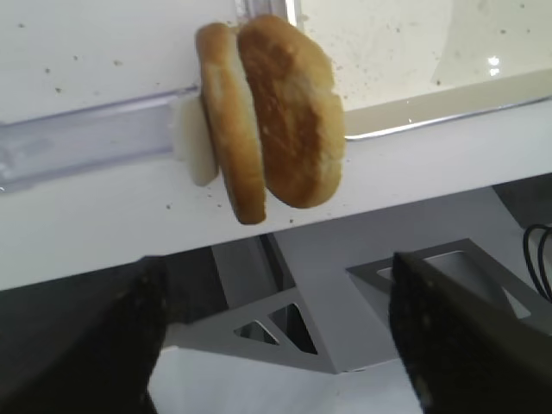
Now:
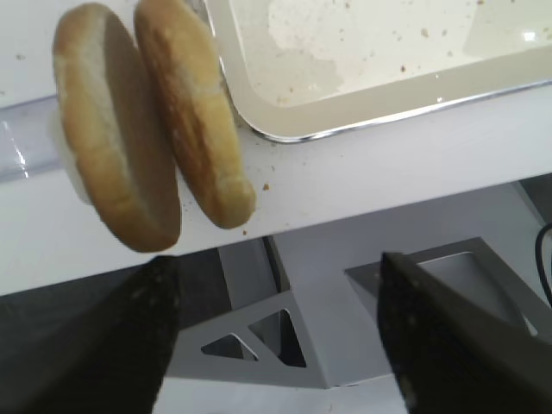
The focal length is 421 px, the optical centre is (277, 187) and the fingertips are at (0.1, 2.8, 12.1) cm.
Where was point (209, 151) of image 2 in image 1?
[320, 138]
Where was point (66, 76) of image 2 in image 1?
[221, 79]
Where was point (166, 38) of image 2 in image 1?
[290, 52]
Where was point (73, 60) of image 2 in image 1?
[225, 67]
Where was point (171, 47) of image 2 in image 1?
[294, 59]
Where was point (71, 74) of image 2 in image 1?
[225, 77]
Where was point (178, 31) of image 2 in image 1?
[300, 47]
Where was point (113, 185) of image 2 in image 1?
[252, 163]
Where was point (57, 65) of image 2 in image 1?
[209, 70]
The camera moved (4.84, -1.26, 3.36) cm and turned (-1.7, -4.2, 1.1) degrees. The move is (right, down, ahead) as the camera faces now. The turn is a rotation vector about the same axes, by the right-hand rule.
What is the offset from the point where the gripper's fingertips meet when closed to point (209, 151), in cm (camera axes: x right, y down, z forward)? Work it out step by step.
Same point in image 1: (320, 138)
Lens distortion: small
Without the rotation = (320, 138) rotated by (1.7, 4.2, -1.1) degrees = (351, 124)
Shift in x = 351 - 209 = 142 px
Pixels from centre = 351 - 277 = 74 px
Depth = (focal length * move right - pixels from centre * move ahead) / shift = (421 * 4.84 - 74 * 3.36) / 142 = (2037.64 - 248.64) / 142 = 1789 / 142 = 12.6 cm
Right of the camera = (x - centre x) * depth / focal length = (209 - 277) * 12.6 / 421 = -2.0 cm
Down from the camera = (y - centre y) * depth / focal length = (151 - 187) * 12.6 / 421 = -1.1 cm
From the fingertips = (right, down, depth) - fingertips = (-2.0, -1.1, 12.6) - (0.1, 2.8, 12.1) = (-2.1, -3.9, 0.5) cm
Between the fingers? no
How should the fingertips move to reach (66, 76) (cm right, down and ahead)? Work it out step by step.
Same point in image 1: (221, 79)
Lens distortion: small
Without the rotation = (221, 79) rotated by (1.7, 4.2, -1.1) degrees = (250, 67)
Shift in x = 250 - 66 = 184 px
Pixels from centre = 250 - 277 = -27 px
Depth = (focal length * move right - pixels from centre * move ahead) / shift = (421 * 4.84 - (-27) * 3.36) / 184 = (2037.64 - (-90.72)) / 184 = 2128.36 / 184 = 11.6 cm
Right of the camera = (x - centre x) * depth / focal length = (66 - 277) * 11.6 / 421 = -5.8 cm
Down from the camera = (y - centre y) * depth / focal length = (76 - 187) * 11.6 / 421 = -3.1 cm
From the fingertips = (right, down, depth) - fingertips = (-5.8, -3.1, 11.6) - (0.1, 2.8, 12.1) = (-5.9, -5.9, -0.5) cm
Between the fingers? no
